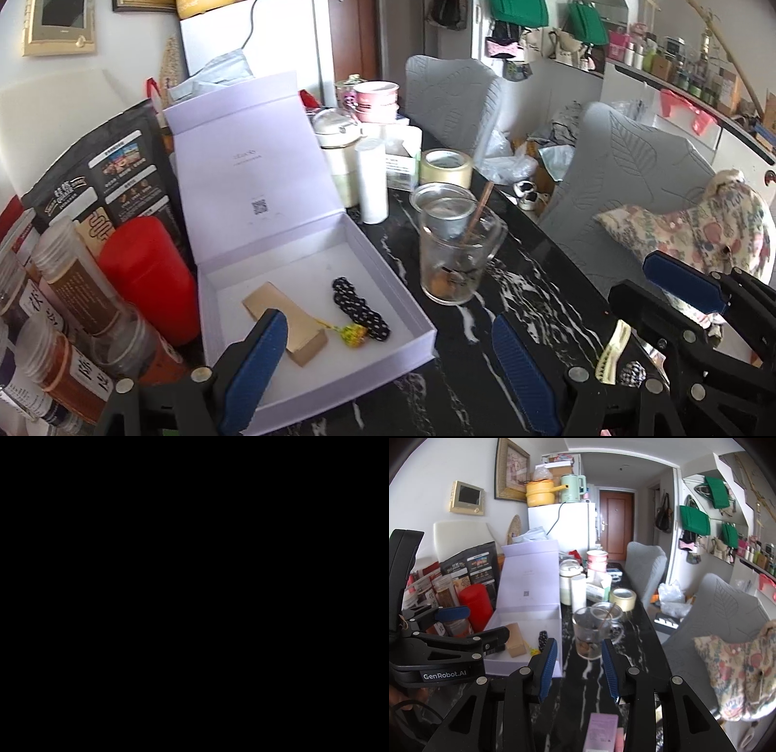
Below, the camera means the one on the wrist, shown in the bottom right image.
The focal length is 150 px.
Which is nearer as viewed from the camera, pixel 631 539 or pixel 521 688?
pixel 521 688

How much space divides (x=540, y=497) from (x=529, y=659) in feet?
3.453

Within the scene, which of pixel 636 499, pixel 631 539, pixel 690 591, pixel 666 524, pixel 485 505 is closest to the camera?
pixel 485 505

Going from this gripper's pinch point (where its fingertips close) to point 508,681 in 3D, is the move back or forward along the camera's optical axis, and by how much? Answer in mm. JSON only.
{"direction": "back", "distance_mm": 63}

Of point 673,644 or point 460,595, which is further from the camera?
point 673,644

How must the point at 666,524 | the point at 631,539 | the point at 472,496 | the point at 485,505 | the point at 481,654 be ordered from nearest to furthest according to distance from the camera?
the point at 481,654 < the point at 472,496 < the point at 485,505 < the point at 666,524 < the point at 631,539

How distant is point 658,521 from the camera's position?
5.654 feet

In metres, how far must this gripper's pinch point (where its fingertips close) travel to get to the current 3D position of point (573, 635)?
0.308

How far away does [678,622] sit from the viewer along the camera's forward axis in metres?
1.399

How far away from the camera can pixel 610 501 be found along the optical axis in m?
3.082

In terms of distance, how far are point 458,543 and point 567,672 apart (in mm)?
648

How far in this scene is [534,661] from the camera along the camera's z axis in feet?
0.297

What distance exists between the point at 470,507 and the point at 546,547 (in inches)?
17.69

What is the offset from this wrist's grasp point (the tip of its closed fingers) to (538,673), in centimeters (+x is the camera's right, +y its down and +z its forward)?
(-2.6, 0.5, -5.0)

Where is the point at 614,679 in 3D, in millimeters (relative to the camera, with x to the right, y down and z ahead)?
(21, 45, 78)

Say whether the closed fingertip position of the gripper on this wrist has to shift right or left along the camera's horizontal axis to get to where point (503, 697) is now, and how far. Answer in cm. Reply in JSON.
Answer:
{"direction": "left", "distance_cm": 4.4}

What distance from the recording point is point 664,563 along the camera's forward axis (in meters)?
0.539

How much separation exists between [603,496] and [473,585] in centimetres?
385.6

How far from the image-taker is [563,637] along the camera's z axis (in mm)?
425

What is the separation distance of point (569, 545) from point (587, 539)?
139 millimetres

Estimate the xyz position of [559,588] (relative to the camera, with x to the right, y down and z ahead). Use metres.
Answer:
(-0.069, -0.051, 0.528)

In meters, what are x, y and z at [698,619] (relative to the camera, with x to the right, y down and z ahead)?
(0.419, 0.058, 0.397)

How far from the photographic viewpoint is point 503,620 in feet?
1.561

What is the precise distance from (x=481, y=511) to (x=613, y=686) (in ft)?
2.806

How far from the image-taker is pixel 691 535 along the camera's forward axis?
1.330 m

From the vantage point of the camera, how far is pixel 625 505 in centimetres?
309.8

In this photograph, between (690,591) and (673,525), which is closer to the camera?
(673,525)
